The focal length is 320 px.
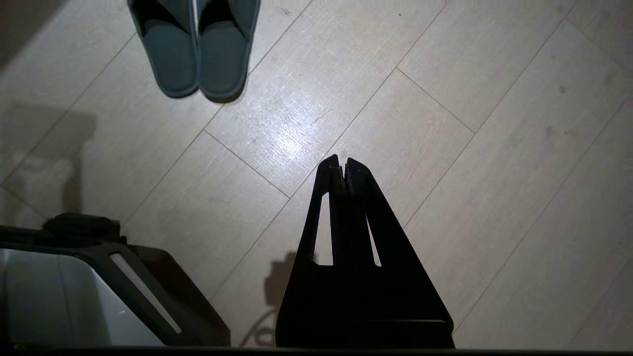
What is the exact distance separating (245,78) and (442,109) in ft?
1.21

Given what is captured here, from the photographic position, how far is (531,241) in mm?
604

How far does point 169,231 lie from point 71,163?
0.672 feet

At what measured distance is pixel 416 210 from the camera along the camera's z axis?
591mm

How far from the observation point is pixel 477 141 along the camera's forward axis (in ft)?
1.97

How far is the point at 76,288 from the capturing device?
1.023ft

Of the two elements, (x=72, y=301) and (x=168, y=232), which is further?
(x=168, y=232)

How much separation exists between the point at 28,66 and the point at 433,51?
28.33 inches

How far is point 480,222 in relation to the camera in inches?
23.55

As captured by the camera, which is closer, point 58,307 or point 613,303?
point 58,307

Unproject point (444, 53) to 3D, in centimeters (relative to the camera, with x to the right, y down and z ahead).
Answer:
(23.9, -23.7, 60.0)

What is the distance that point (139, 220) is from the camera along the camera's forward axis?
1.822 ft

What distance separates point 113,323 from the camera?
1.030 ft

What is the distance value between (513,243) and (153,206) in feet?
2.18

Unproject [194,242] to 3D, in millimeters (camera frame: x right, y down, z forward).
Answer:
(-218, 113, 562)

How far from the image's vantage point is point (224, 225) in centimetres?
56.6

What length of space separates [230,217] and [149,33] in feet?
1.14

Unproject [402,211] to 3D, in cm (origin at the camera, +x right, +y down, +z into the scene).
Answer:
(15.6, 6.1, 59.0)

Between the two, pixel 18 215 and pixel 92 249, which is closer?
pixel 92 249

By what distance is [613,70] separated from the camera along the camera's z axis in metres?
0.62

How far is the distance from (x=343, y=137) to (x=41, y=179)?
1.738 feet
